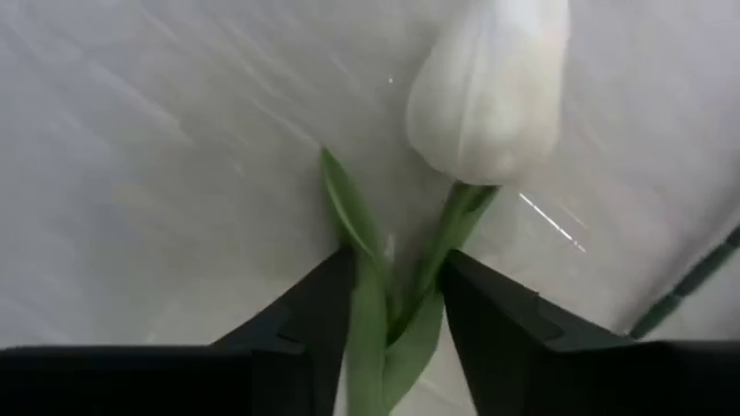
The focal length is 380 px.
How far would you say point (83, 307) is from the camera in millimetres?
109

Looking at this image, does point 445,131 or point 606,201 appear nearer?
point 445,131

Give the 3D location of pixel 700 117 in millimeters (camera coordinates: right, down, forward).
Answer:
(102, -27, 114)

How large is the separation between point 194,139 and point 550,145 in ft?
0.301

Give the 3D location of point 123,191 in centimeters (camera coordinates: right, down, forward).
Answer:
(-6.7, -0.4, 10.1)

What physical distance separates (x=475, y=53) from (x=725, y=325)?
144 mm

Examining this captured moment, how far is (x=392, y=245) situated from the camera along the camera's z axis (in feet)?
0.361

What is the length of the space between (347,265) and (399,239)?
0.023 metres

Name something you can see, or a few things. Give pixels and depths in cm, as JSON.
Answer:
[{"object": "white tulip", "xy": [491, 86], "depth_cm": 8.2}]

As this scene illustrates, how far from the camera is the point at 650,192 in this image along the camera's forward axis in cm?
11.9

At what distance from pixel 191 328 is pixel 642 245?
5.84 inches

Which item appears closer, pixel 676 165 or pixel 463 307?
pixel 463 307

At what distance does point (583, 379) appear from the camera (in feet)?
0.162

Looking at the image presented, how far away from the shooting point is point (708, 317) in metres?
0.135

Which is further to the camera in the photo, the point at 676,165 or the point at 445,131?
the point at 676,165

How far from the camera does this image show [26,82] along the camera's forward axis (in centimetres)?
9.2

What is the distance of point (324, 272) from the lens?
87 mm

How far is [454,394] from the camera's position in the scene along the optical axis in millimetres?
132
